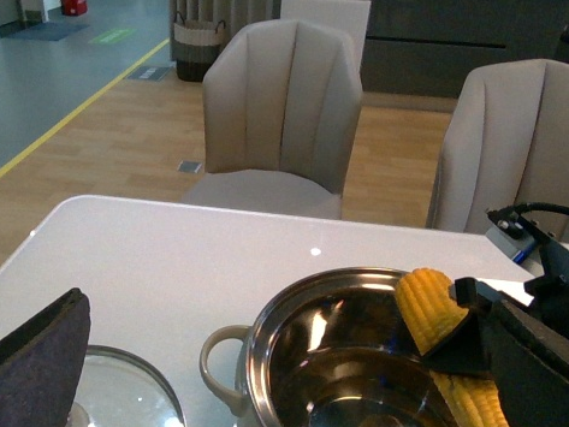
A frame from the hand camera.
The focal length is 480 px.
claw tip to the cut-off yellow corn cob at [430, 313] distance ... 0.26 m
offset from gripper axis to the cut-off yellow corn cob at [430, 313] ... right: 0.12 m, then down: 0.15 m
